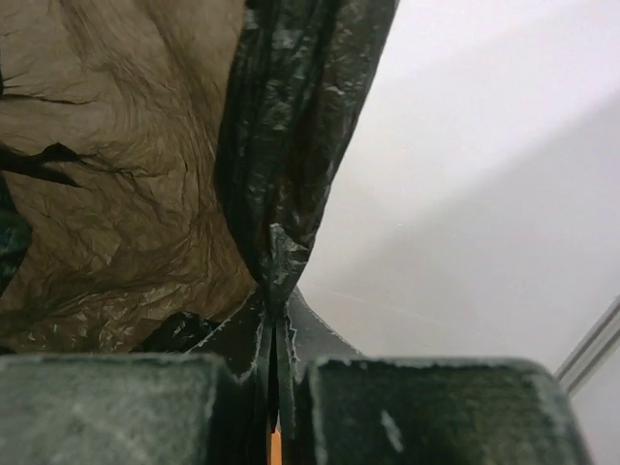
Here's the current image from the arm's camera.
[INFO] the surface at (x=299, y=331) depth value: 9.2 centimetres.
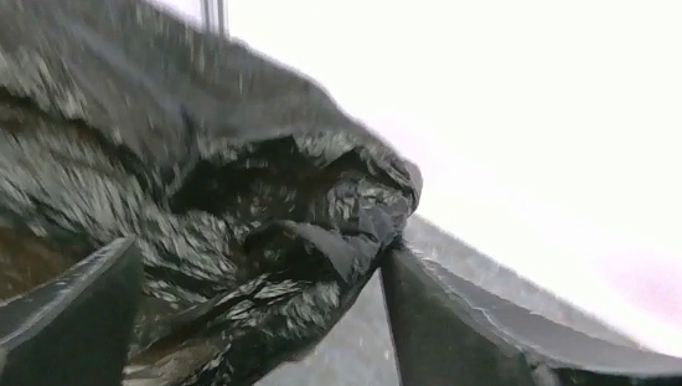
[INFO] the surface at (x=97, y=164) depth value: 16.8 centimetres.
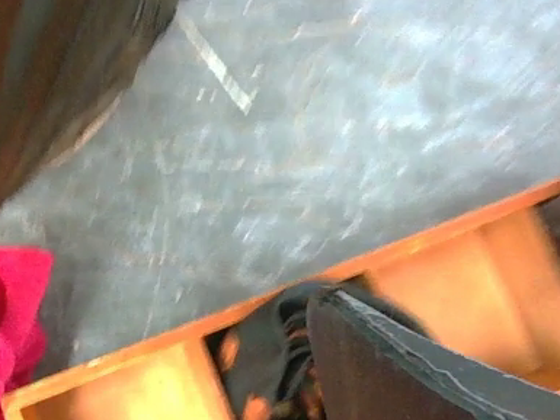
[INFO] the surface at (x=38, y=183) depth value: 31.4 centimetres.
